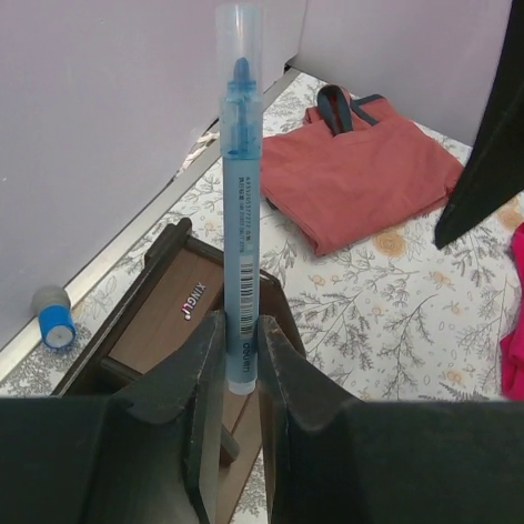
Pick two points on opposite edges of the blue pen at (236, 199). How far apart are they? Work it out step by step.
Real size: about 1.1 cm
Endpoints: (223, 199), (259, 199)
Apparent size = 259 - 223 = 36 px
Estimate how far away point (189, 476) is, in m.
0.060
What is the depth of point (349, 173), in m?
0.520
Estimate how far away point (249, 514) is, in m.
0.336
